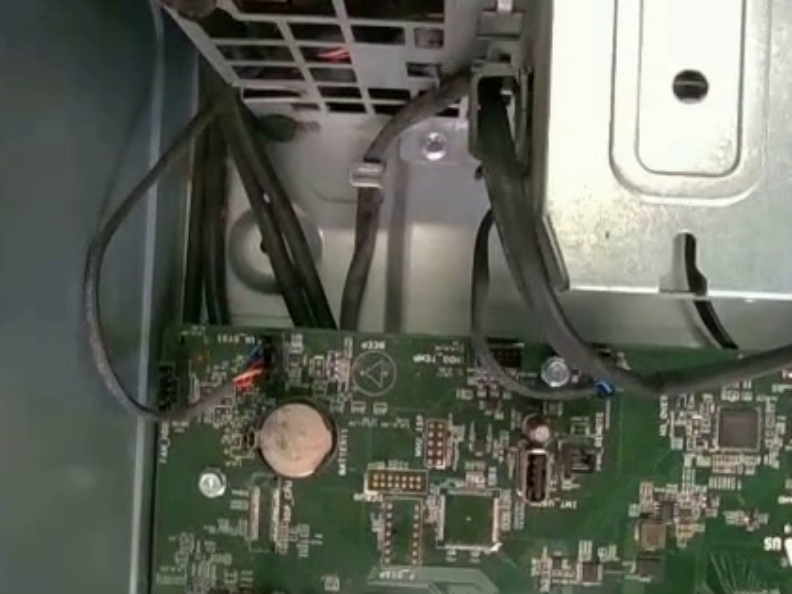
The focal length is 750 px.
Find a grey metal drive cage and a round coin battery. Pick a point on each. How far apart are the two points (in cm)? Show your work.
Grey metal drive cage: at (683, 78), depth ≈ 12.9 cm
Round coin battery: at (298, 430), depth ≈ 20.3 cm
Difference in the image plane ≈ 10.6 cm
Depth difference = 20.3 - 12.9 = 7.4 cm
Straight-line distance = √(difference in the image plane² + depth difference²) = √(10.6² + 7.4²) = 12.9 cm
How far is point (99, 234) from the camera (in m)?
0.171
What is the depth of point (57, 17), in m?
0.149
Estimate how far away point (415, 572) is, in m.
0.209
